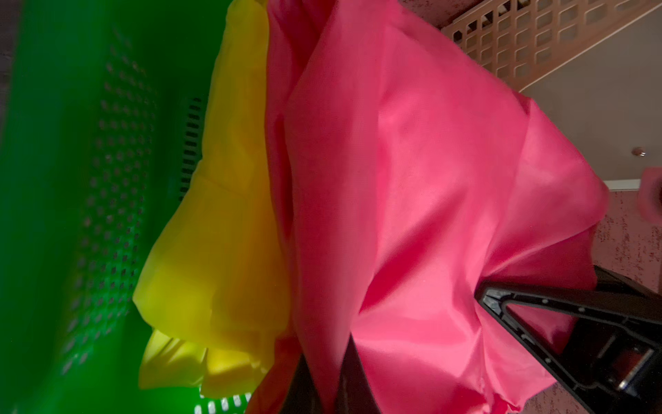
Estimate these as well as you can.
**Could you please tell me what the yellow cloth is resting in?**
It is resting in a green plastic basket with small holes in it.

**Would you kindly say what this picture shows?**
A black gripper is at a large piece of bright pink fabric, next to a yellow cloth in a green perforated basket.

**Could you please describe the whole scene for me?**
A large, smooth pink cloth fills much of the view, with black gripper parts at the lower edge and on the right. To its left, a yellow cloth lies in a green plastic basket with perforated sides. At the upper right there is a tan or pinkish lattice-patterned item beside a plain greyish panel, and a speckled reddish surface shows in places.

**the depth at pixel (531, 373)? Answer in millimetres. Roughly is fine.**
152 millimeters.

**Is it the case that the yellow garment at (221, 250) is closer to the camera than the pink fabric at (411, 197)? Write 1 for yes and 0 for no.**
0

**What distance separates pixel (236, 262) from the camera? Answer in millimetres. Roughly is fine.**
127 millimeters.

